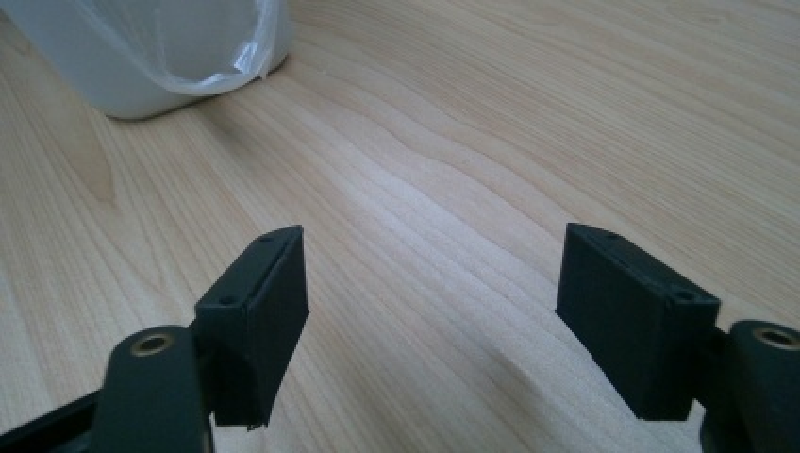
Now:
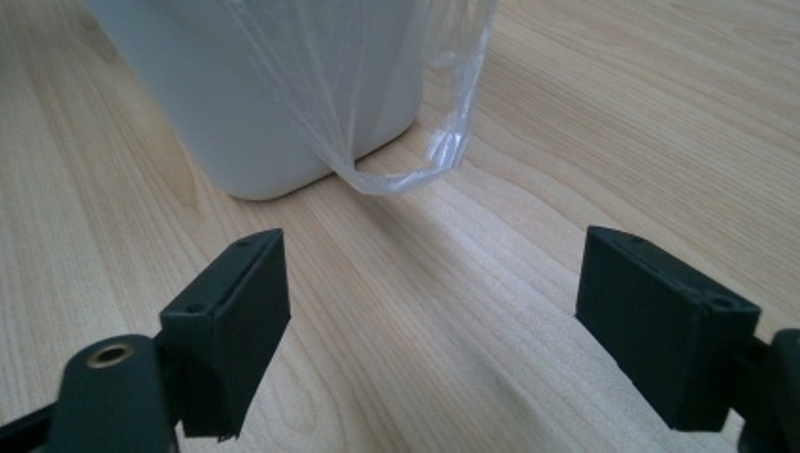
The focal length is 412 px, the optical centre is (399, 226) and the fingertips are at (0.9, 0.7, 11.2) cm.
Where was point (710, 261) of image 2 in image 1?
[639, 232]
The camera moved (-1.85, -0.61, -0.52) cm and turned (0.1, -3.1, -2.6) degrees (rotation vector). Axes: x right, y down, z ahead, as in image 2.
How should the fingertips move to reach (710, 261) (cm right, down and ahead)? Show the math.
In image 1: (639, 232)
Lens distortion: small
Without the rotation = (639, 232) rotated by (-0.1, 3.1, 2.6) degrees = (669, 245)
Disparity in x = 669 - 710 = -41 px
Pixels from centre = 669 - 399 = 270 px
Depth = (focal length * move right - pixels from centre * move ahead) / disparity = (412 * (-1.85) - 270 * (-0.52)) / (-41) = (-762.2 - (-140.4)) / (-41) = -621.8 / (-41) = 15.2 cm
Right of the camera = (x - centre x) * depth / focal length = (710 - 399) * 15.2 / 412 = 11.5 cm
Down from the camera = (y - centre y) * depth / focal length = (261 - 226) * 15.2 / 412 = 1.3 cm
Offset = (right, down, depth) - fingertips = (11.5, 1.3, 15.2) - (0.9, 0.7, 11.2) = (10.6, 0.6, 4.0) cm
Between the fingers? no
